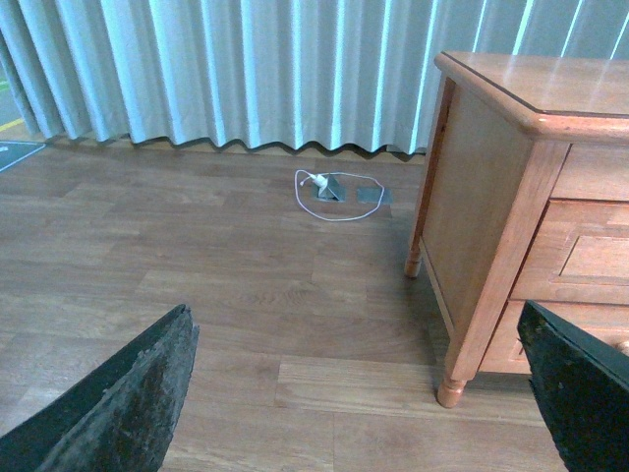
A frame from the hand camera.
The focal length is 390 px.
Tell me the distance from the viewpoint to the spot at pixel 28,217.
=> 1142 mm
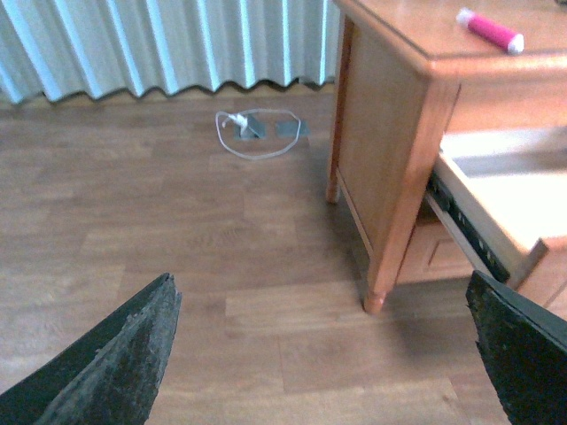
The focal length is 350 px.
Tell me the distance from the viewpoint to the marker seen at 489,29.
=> 393 mm
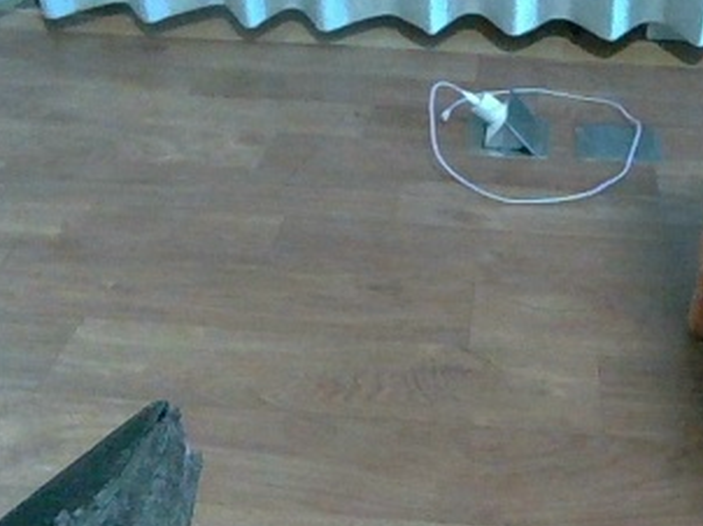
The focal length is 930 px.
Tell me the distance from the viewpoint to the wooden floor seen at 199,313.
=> 1021 mm
